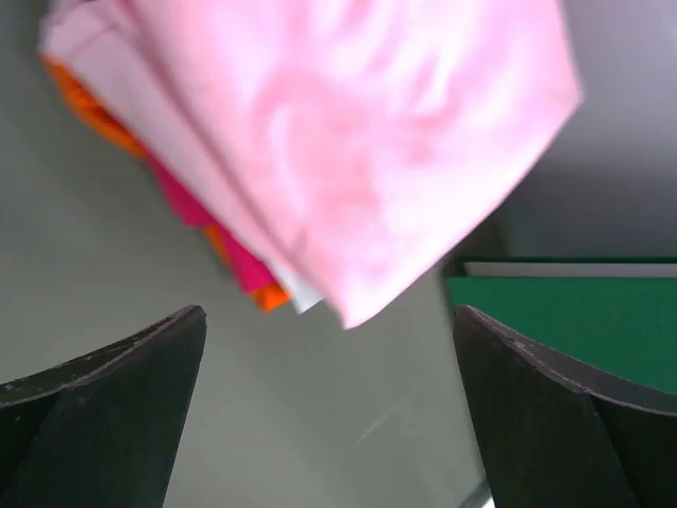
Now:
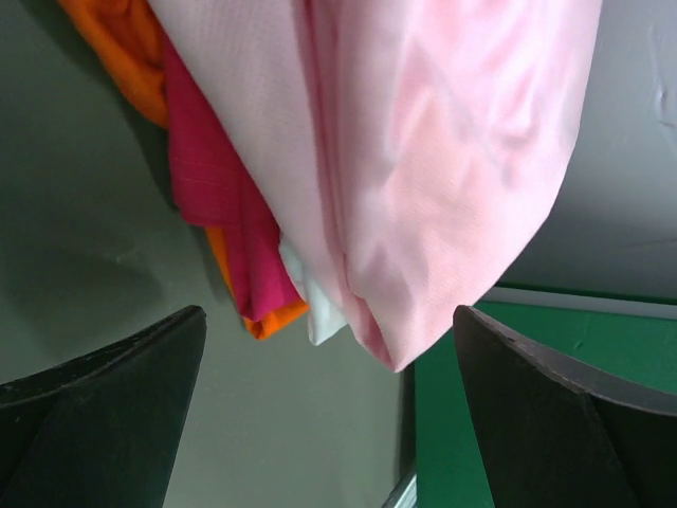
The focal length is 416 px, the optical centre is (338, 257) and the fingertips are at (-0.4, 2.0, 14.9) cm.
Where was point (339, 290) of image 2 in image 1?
[289, 266]
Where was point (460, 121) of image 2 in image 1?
[342, 120]
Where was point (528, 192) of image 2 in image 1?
[453, 163]
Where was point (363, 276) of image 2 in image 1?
[290, 253]
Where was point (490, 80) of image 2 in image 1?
[381, 78]
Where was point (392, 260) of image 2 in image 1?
[315, 238]
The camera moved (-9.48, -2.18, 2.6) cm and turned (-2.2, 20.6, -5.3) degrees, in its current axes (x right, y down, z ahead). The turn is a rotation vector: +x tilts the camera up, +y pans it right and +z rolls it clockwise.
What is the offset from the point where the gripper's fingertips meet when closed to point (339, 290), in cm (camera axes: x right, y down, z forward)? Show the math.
In image 1: (289, 266)
Lens distortion: small
With the camera's turn undone = (289, 266) rotated by (2.2, -20.6, 5.3) degrees = (123, 237)
Parallax in x = 123 − 339 = -216 px
Pixels from centre = 123 − 338 = -215 px
Depth = (focal length × move right − pixels from centre × move ahead) / parallax = (416 × (-9.48) − (-215) × 2.6) / (-216) = (-3943.68 − (-559)) / (-216) = -3384.68 / (-216) = 15.7 cm
Right of the camera = (x − centre x) × depth / focal length = (339 − 338) × 15.7 / 416 = 0.0 cm
Down from the camera = (y − centre y) × depth / focal length = (290 − 257) × 15.7 / 416 = 1.2 cm
From the fingertips = (right, down, depth) − fingertips = (0.0, 1.2, 15.7) − (-0.4, 2.0, 14.9) = (0.4, -0.8, 0.8) cm
Between the fingers? maybe
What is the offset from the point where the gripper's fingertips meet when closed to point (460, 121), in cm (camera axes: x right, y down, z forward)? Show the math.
In image 1: (342, 120)
Lens distortion: small
With the camera's turn undone = (342, 120) rotated by (2.2, -20.6, 5.3) degrees = (200, 87)
Parallax in x = 200 − 460 = -260 px
Pixels from centre = 200 − 338 = -138 px
Depth = (focal length × move right − pixels from centre × move ahead) / parallax = (416 × (-9.48) − (-138) × 2.6) / (-260) = (-3943.68 − (-358.8)) / (-260) = -3584.88 / (-260) = 13.8 cm
Right of the camera = (x − centre x) × depth / focal length = (460 − 338) × 13.8 / 416 = 4.0 cm
Down from the camera = (y − centre y) × depth / focal length = (121 − 257) × 13.8 / 416 = -4.5 cm
From the fingertips = (right, down, depth) − fingertips = (4.0, -4.5, 13.8) − (-0.4, 2.0, 14.9) = (4.4, -6.5, -1.1) cm
Between the fingers? no
